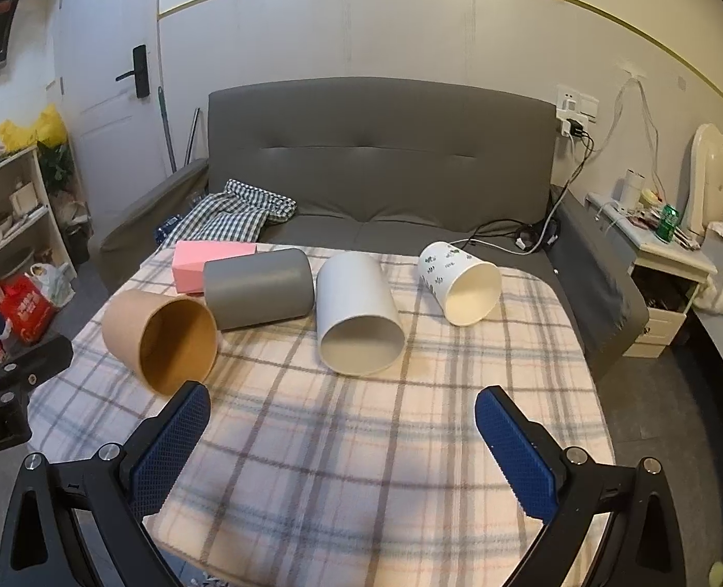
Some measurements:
The camera depth at the white patterned cup near (458,280) is 288 mm.
The depth gap between the plaid-covered table near (344,463) and the farther grey cup near (259,287) is 77 mm.
The brown paper cup near (158,339) appears at a camera distance of 281 mm.
The camera sees the plain white cup near (357,308) at a depth of 236 mm.
The range from the camera to the surface at (295,523) is 164 mm.
Out of the surface at (350,327) and the surface at (409,430), the one further from the camera is the surface at (350,327).
